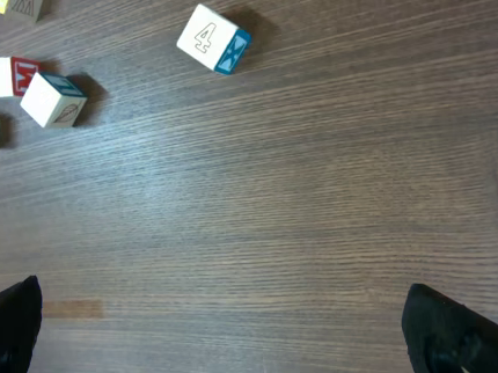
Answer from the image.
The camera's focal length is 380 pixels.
Operator: Can I get the width of the block @ (x=214, y=41)?
Robot: 3.9 cm
Operator: From this vantage point, how far off is the block @ (x=214, y=41)?
Robot: 22.7 cm
